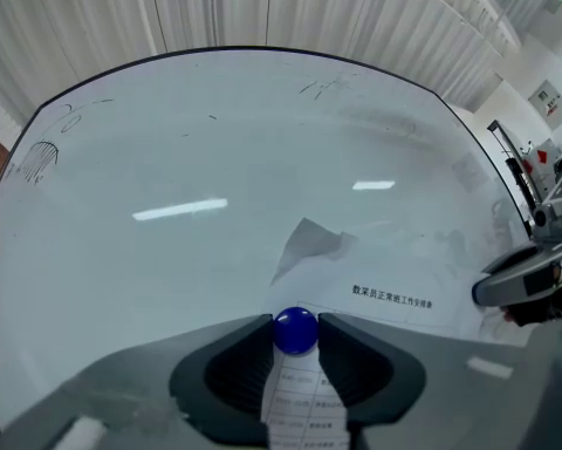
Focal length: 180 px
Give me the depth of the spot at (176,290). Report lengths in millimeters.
111
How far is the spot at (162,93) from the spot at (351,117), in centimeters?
26.4
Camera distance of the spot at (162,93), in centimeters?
18.0
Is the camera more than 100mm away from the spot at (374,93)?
Yep
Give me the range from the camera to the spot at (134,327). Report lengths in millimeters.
95
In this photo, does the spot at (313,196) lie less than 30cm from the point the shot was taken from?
Yep
